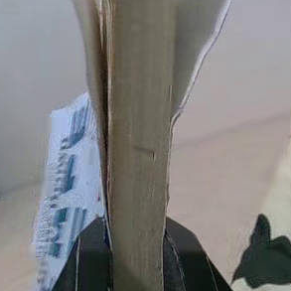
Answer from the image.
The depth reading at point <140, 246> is 8 centimeters.
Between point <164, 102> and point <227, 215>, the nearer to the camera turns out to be point <164, 102>.
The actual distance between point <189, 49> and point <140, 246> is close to 4 centimeters.
